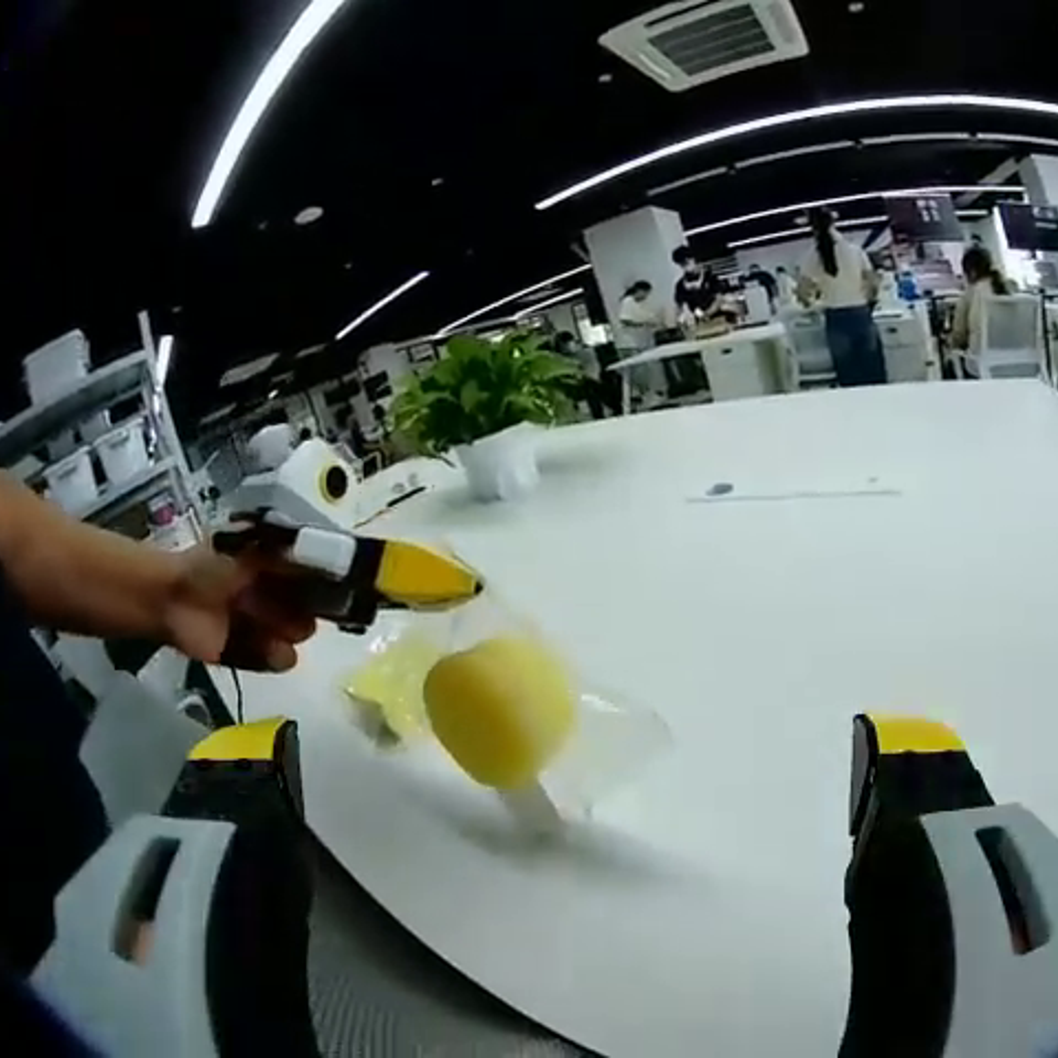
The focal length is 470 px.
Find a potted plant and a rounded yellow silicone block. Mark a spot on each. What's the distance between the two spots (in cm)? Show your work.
Potted plant: pixel (468, 406), depth ~ 77.3 cm
Rounded yellow silicone block: pixel (501, 710), depth ~ 18.5 cm
Offset across the image ~ 31.7 cm
Depth offset = 77.3 - 18.5 = 58.8 cm
Distance = sqrt(offset across the image**2 + depth offset**2) = sqrt(31.7**2 + 58.8**2) = 66.8 cm
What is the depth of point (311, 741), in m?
0.36
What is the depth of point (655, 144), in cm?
304.3
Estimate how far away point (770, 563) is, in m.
0.42
